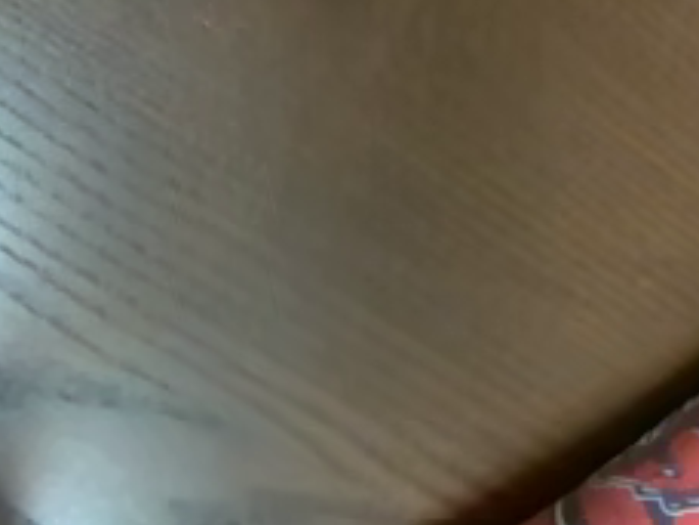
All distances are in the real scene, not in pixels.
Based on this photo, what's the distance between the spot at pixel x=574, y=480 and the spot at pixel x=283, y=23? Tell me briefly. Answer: approx 17.4 centimeters
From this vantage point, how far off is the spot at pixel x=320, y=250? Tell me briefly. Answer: Approximately 28.0 centimeters.
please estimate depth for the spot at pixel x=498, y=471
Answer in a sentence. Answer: It's roughly 31.7 centimeters from the lens.
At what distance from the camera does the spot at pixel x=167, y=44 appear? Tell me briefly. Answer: Depth: 25.4 centimeters.
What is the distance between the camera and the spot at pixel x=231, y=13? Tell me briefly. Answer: 25.4 centimeters.
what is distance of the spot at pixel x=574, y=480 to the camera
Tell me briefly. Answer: 32.4 centimeters or so.
